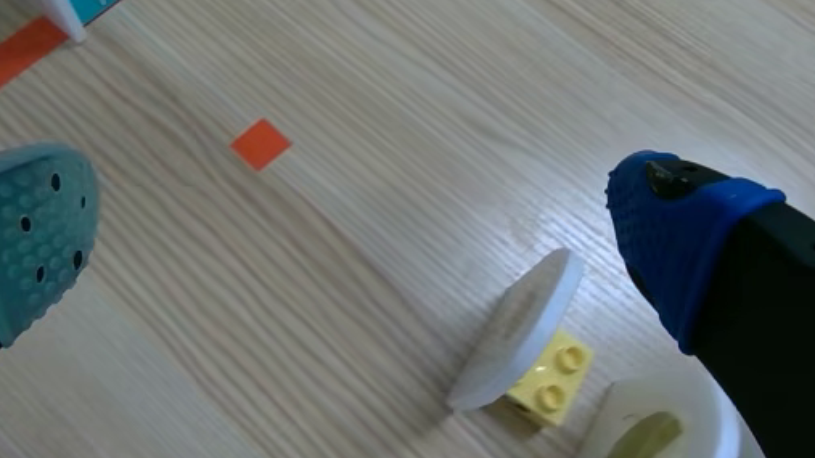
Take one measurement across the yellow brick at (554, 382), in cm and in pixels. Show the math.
Real span ≈ 3.3 cm
Edges: (528, 415), (585, 345)
Apparent span = √((585 − 528)² + (415 − 345)²) = 90 px
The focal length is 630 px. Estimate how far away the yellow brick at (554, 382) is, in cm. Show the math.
Depth = focal length × real span / apparent span = 630 × 3.3 / 90 = 23.1 cm
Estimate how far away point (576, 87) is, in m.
0.308
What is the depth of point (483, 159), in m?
0.288
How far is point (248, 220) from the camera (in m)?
0.267
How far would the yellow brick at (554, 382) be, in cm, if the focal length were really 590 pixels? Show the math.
Depth = focal length × real span / apparent span = 590 × 3.3 / 90 = 21.6 cm
